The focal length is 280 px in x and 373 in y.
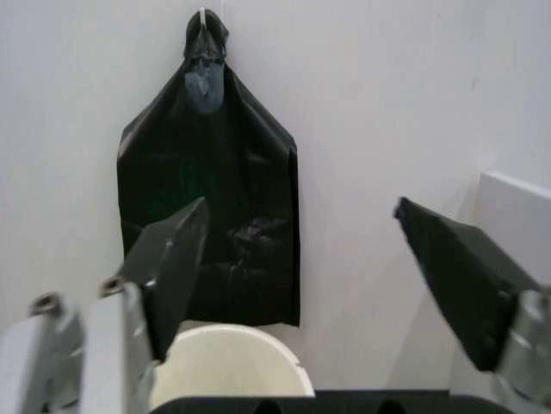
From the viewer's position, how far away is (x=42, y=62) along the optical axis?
490mm

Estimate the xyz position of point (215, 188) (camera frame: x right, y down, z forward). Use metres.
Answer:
(-0.101, -0.027, 0.486)

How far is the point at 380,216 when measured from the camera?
0.532m

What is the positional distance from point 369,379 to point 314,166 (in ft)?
1.252

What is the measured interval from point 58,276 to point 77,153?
0.692ft

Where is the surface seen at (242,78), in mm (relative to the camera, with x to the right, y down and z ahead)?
(-54, -170, 484)

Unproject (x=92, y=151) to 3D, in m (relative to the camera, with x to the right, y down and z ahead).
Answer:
(-0.342, -0.081, 0.523)

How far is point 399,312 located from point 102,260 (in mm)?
619

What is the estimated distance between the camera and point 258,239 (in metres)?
0.501

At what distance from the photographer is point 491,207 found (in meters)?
0.482

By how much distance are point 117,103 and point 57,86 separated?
11.0 cm

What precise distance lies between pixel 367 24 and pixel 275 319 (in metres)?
0.422

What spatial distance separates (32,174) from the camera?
0.537 meters

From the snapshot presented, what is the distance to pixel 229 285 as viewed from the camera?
1.749 feet

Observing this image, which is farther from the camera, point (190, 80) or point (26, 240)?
point (26, 240)

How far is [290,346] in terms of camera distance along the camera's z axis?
601 millimetres

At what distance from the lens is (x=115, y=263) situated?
1.878 ft

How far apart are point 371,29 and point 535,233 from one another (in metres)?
0.334

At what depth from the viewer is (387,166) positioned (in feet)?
1.673
